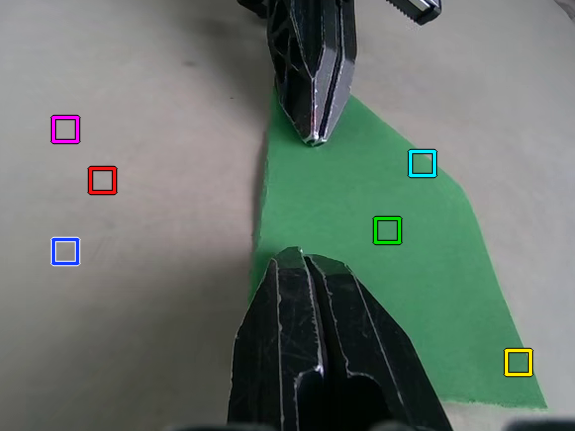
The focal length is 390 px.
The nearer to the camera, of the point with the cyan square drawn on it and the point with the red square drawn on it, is the point with the red square drawn on it.
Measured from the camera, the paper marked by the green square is 12.5 cm away.
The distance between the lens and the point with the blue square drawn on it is 9.5 cm.
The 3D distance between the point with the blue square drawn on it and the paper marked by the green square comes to 9.3 cm.
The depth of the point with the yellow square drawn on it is 11.4 cm.
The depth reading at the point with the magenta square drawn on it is 11.5 cm.
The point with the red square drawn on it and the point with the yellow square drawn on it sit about 13.2 cm from each other.
